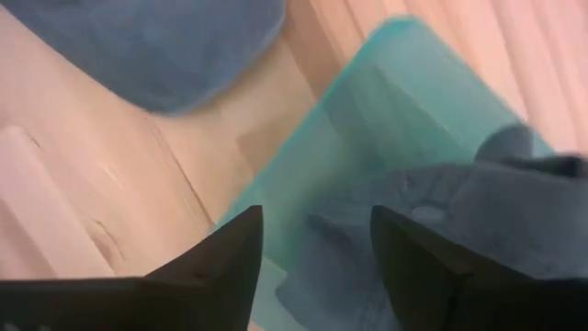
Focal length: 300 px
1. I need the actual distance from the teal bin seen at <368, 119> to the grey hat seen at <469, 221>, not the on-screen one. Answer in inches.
Approx. 4 in
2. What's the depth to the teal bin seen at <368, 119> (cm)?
Approx. 22 cm
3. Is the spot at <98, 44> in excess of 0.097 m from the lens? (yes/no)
Yes
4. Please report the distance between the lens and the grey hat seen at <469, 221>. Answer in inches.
Approx. 5 in
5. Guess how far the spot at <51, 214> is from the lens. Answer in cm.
Approx. 23 cm
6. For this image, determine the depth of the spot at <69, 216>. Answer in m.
Approx. 0.23 m
